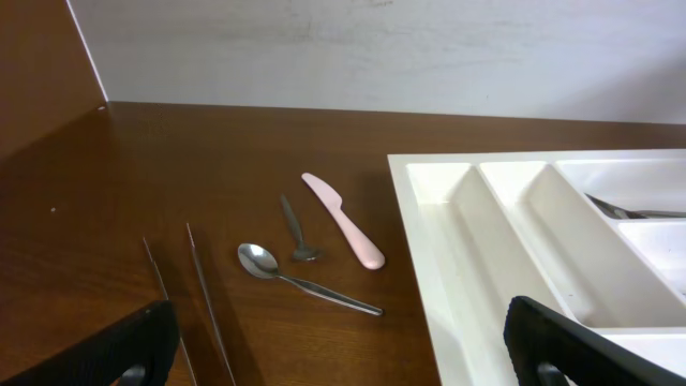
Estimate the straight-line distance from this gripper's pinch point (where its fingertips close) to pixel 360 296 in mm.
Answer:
208

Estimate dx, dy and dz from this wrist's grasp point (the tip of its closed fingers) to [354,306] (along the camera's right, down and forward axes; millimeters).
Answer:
(9, 59, 192)

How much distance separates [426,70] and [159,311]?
0.553m

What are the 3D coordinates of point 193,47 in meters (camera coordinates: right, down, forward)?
(-0.261, -0.252, 0.595)

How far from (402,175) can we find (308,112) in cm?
30.9

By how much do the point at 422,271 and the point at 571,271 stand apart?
0.165 meters

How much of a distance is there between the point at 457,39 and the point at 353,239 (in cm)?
37.0

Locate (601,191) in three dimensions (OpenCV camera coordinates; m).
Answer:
(0.286, -0.003, 0.383)

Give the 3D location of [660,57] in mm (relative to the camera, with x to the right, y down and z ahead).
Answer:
(460, -199, 502)

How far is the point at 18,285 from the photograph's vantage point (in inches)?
12.19

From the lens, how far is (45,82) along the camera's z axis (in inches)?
21.92

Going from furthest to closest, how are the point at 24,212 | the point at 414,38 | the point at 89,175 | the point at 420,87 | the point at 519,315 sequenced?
the point at 420,87, the point at 414,38, the point at 89,175, the point at 24,212, the point at 519,315

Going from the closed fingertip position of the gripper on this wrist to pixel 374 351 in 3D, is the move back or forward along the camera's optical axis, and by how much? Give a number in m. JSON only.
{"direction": "forward", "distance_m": 0.161}

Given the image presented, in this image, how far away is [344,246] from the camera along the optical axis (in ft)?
1.133

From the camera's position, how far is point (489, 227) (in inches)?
13.21

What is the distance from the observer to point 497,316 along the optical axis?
0.282 meters

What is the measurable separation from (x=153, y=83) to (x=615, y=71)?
775 millimetres

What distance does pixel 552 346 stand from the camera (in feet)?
0.246

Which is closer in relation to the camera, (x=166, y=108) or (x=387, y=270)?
(x=387, y=270)

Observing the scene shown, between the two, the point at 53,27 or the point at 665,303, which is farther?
the point at 53,27

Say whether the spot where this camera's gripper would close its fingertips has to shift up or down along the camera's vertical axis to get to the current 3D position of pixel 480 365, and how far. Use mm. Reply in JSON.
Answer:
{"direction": "down", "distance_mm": 91}

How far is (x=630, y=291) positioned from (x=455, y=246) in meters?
0.140

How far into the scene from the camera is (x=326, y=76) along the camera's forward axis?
58.8 centimetres

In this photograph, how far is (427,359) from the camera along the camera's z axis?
0.250 m

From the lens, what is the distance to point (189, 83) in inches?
24.89

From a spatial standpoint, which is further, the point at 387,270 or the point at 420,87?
the point at 420,87

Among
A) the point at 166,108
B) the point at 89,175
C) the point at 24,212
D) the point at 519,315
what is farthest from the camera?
the point at 166,108
